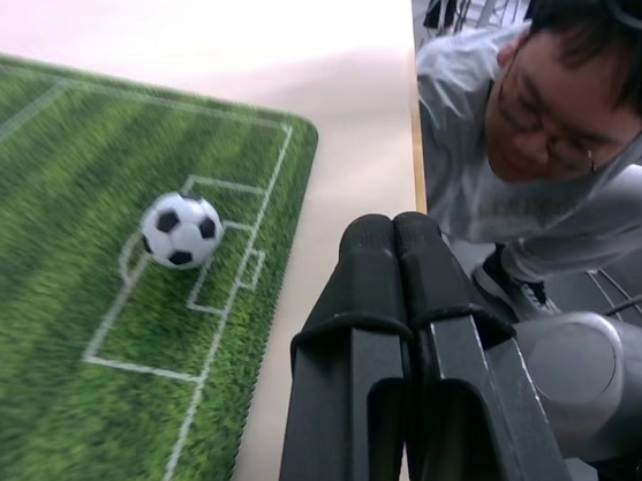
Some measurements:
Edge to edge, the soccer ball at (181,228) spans 2.2 cm.
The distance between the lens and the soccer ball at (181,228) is 13.0 cm.
